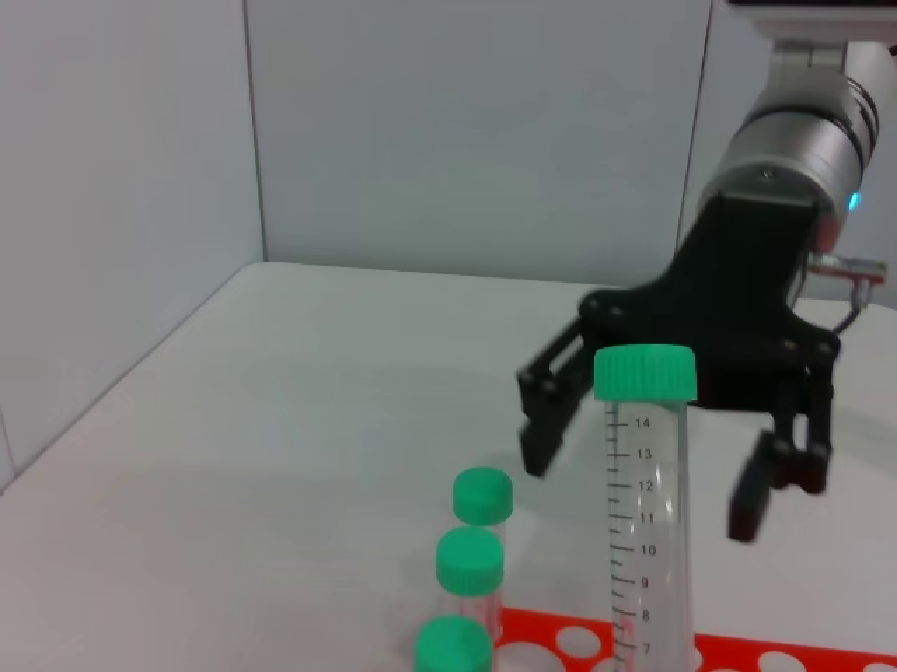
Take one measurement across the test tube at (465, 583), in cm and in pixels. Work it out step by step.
Actual size ≈ 1.9 cm
Edge pixels: (439, 583), (501, 583)
Apparent size = 501 − 439 = 62 px
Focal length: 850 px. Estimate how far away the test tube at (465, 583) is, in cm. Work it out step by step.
Distance from the camera = focal length × actual size / apparent size = 850 × 1.9 / 62 = 26.0 cm
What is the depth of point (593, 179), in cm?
73.8
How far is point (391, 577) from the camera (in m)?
0.420
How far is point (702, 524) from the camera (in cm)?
46.4
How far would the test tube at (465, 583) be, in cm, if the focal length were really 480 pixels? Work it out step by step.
Distance from the camera = focal length × actual size / apparent size = 480 × 1.9 / 62 = 14.7 cm
